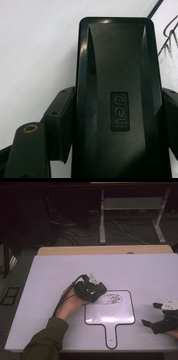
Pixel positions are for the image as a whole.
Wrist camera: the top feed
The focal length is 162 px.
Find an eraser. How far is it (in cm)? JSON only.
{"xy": [119, 93], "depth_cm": 8.2}
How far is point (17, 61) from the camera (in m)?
0.150
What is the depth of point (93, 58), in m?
0.087
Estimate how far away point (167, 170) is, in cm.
7.2
